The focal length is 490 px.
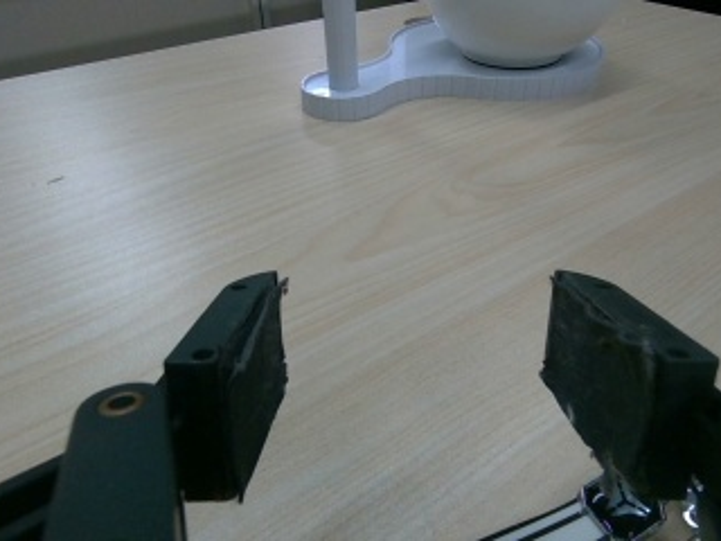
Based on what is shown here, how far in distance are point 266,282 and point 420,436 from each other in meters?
0.079

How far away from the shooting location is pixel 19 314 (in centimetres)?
19.1

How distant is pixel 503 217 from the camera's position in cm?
23.2

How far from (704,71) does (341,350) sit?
0.395 metres

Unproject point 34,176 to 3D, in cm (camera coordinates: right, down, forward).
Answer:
(-17.8, -5.1, 27.1)

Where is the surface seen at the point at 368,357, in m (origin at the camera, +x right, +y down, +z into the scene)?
(0.003, 0.030, 0.169)

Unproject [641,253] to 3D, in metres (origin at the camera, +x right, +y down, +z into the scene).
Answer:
(0.122, -0.007, 0.208)

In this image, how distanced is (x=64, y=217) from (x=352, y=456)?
19.0cm

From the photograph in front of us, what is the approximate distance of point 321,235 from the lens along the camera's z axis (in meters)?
0.224

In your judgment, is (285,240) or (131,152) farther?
(131,152)

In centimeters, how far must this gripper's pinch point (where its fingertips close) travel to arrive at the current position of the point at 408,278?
8.7

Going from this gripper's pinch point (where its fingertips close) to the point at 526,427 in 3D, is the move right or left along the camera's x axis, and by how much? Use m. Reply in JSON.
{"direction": "right", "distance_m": 0.037}

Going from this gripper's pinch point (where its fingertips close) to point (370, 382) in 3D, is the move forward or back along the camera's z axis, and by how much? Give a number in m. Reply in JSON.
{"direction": "forward", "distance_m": 0.048}

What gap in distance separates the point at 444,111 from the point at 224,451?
0.297m

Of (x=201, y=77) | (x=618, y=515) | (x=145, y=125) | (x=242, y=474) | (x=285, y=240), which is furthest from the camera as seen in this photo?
(x=201, y=77)

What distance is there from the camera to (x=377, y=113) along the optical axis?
0.321m

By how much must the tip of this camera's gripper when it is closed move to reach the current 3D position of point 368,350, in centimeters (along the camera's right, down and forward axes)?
(-1.0, 2.0, 5.9)

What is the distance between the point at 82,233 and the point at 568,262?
0.722ft

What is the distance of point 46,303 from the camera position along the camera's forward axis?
0.642ft

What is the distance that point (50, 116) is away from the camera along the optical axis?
0.331 metres

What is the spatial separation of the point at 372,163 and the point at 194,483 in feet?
0.734

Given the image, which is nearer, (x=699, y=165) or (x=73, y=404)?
(x=73, y=404)

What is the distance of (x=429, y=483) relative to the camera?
13.4cm

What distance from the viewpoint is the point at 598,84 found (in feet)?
1.181

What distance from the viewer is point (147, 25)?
1270mm

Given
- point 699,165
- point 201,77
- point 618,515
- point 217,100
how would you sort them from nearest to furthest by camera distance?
1. point 618,515
2. point 699,165
3. point 217,100
4. point 201,77

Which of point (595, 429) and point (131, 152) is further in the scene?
point (131, 152)
